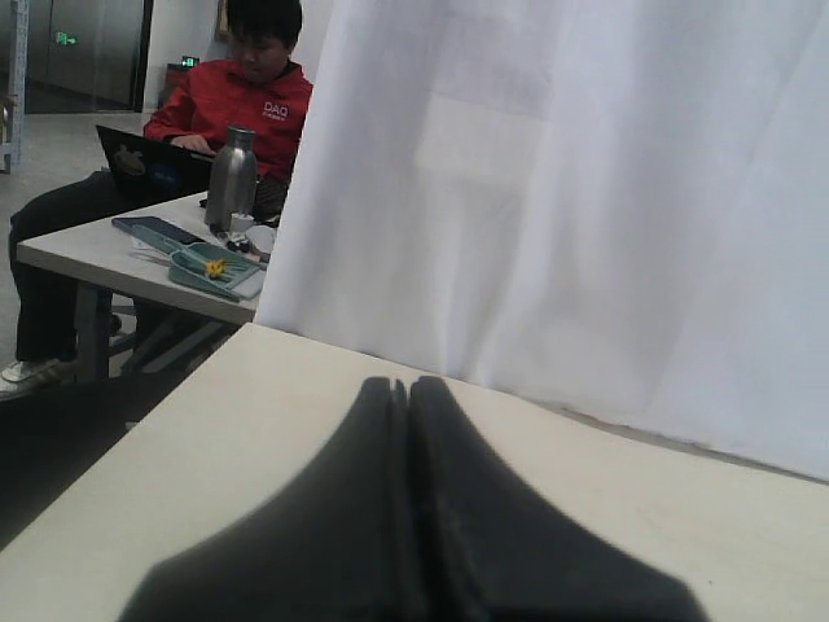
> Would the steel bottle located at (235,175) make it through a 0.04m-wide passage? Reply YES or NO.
NO
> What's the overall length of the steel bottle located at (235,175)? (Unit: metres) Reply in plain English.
In the real world, the longest dimension of the steel bottle located at (235,175) is about 0.177m.
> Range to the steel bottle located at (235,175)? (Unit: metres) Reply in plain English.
Seen from the camera, the steel bottle located at (235,175) lies at a depth of 0.991m.
